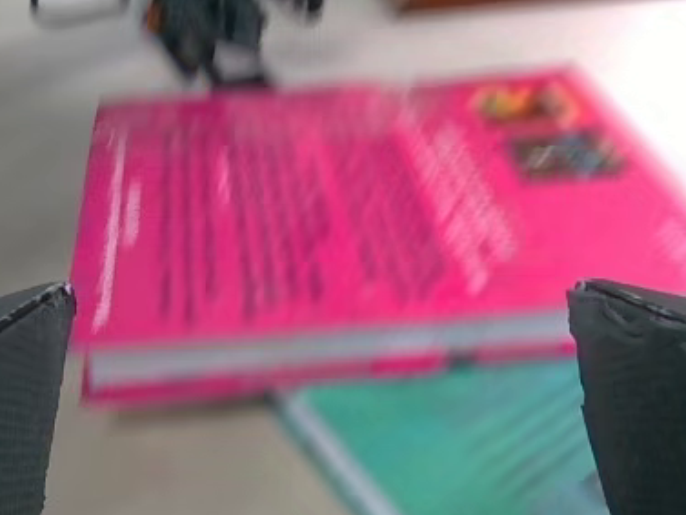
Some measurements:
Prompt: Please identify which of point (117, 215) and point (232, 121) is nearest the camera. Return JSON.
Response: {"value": "point (117, 215)"}

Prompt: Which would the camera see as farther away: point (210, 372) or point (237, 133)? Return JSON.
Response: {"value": "point (237, 133)"}

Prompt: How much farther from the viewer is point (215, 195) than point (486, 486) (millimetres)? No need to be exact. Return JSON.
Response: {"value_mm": 66}

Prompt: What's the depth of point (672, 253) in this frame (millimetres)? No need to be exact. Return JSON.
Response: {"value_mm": 303}

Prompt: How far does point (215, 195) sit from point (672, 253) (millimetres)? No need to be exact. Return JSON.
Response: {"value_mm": 188}

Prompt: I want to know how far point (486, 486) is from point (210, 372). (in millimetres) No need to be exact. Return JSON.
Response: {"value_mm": 103}

